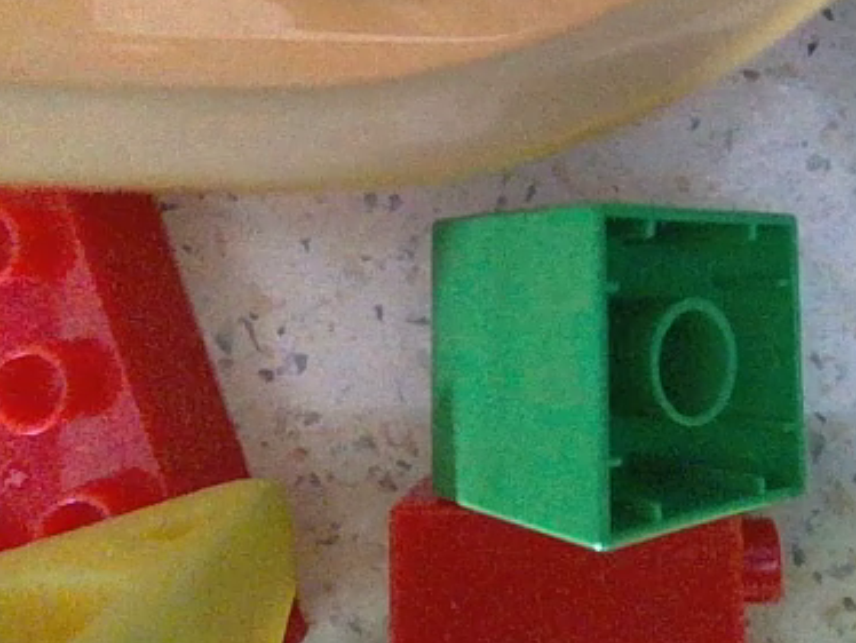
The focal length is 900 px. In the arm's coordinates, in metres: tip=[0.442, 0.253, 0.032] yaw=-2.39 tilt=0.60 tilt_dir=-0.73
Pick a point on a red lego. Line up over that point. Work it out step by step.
Red lego: pixel (532, 632)
Going straight down, the gripper lands at: (577, 527)
Error right in the picture ≈ -0.005 m
Error up in the picture ≈ -0.011 m
Picture right, in the arm's axes = (cos(yaw), sin(yaw)) = (cos(-2.39), sin(-2.39)) = (-0.731, -0.683)
Picture up, in the arm's axes = (-sin(yaw), cos(yaw)) = (0.683, -0.731)
Move = error right · picture right + error up · picture up = -0.005 · (-0.731, -0.683) + (-0.011) · (0.683, -0.731) = (-0.004, 0.011) m
New position = tip + move = (0.442, 0.253) + (-0.004, 0.011) = (0.438, 0.264) m
Distance to move = √((-0.004)² + 0.011²) = 0.012 m
Already lined up (within 0.02 m)? 0.012 < 0.02, so yes
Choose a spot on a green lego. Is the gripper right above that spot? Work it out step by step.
Green lego: pixel (630, 380)
Going straight down, the gripper lands at: (577, 527)
Error right in the picture ≈ 0.006 m
Error up in the picture ≈ 0.015 m
Picture right, in the arm's axes = (cos(yaw), sin(yaw)) = (cos(-2.39), sin(-2.39)) = (-0.731, -0.683)
Picture up, in the arm's axes = (-sin(yaw), cos(yaw)) = (0.683, -0.731)
Move = error right · picture right + error up · picture up = 0.006 · (-0.731, -0.683) + 0.015 · (0.683, -0.731) = (0.006, -0.015) m
New position = tip + move = (0.442, 0.253) + (0.006, -0.015) = (0.448, 0.238) m
Distance to move = √(0.006² + (-0.015)²) = 0.016 m
Lined up (within 0.02 m)? 0.016 < 0.02, so yes
